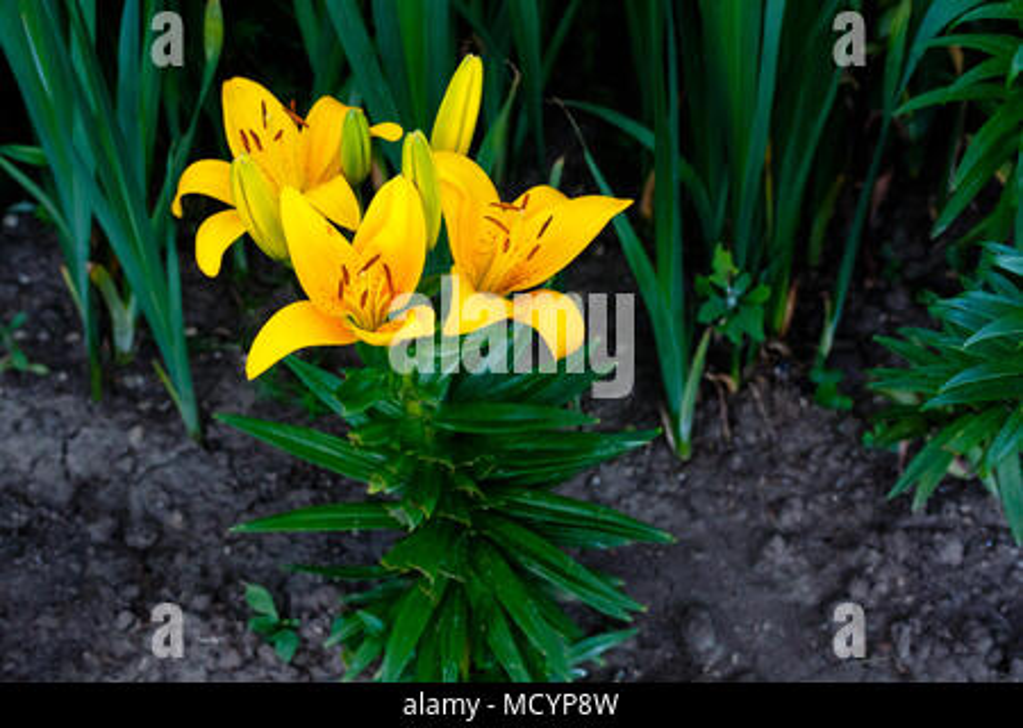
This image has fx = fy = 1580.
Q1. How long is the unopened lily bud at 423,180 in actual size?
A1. approx. 6.5 cm

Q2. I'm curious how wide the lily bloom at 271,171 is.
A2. approx. 12.5 cm

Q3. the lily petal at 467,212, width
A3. approx. 3.4 cm

